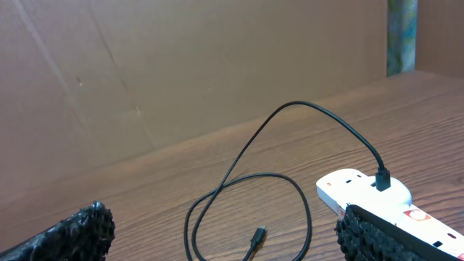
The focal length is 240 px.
Measured from the fingertips, the socket at (362, 189) is 22.1cm away.
